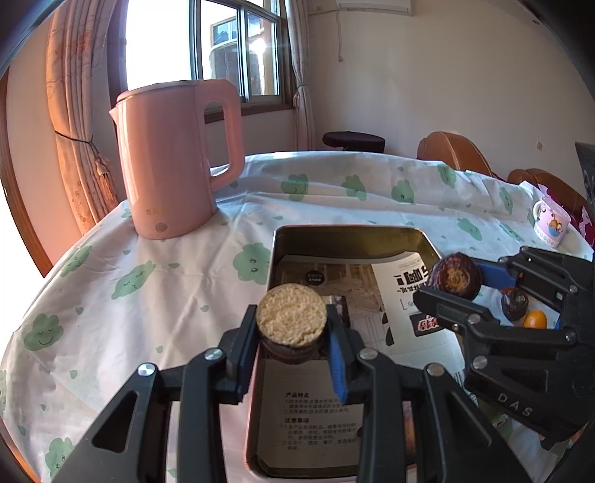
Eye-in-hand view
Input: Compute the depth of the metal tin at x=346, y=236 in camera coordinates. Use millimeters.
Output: 218 mm.
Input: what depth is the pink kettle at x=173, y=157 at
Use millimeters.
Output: 248 mm.
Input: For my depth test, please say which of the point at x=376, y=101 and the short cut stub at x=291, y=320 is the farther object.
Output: The point at x=376, y=101.
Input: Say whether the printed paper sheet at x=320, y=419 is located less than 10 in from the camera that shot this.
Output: Yes.
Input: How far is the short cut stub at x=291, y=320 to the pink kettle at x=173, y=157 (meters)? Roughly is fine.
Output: 0.26 m.
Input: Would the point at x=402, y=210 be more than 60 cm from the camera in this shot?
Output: No.
